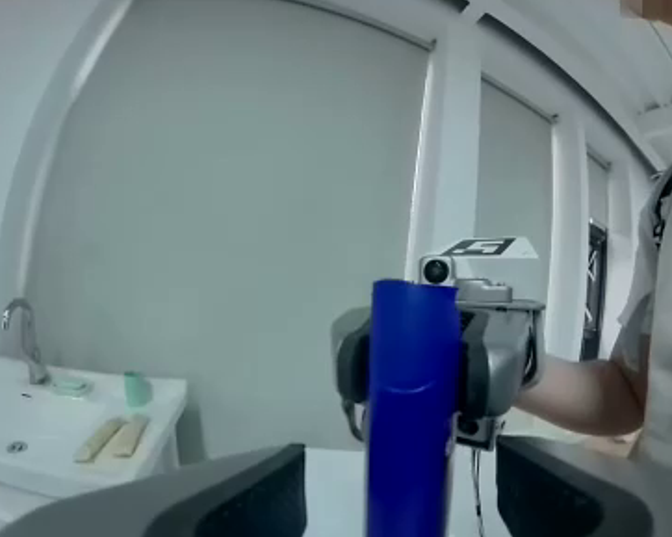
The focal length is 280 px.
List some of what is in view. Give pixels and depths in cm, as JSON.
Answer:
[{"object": "bottle", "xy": [411, 469], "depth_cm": 6.1}]

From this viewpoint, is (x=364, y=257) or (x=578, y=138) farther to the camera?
(x=578, y=138)

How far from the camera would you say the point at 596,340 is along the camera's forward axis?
5.200ft

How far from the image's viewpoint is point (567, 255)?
1.33 metres

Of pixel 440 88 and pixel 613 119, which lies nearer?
pixel 440 88

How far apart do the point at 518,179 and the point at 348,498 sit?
70.10 inches

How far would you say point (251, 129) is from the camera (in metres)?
1.13

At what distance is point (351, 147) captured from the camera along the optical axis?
120.9 cm

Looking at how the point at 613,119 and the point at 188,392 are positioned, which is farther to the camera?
the point at 613,119

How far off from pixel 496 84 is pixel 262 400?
84.37 inches

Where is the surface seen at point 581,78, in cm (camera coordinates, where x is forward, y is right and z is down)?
(124.9, 152.0, -135.5)

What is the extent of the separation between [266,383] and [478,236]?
118.8 cm

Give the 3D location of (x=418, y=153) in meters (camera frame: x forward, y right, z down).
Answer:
(1.274, 0.375, -0.564)

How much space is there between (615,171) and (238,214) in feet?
9.54

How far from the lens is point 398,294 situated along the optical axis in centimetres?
7.3

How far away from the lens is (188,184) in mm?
1057

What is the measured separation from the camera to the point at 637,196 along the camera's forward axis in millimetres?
1566

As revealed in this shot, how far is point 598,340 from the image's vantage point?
1.58 m
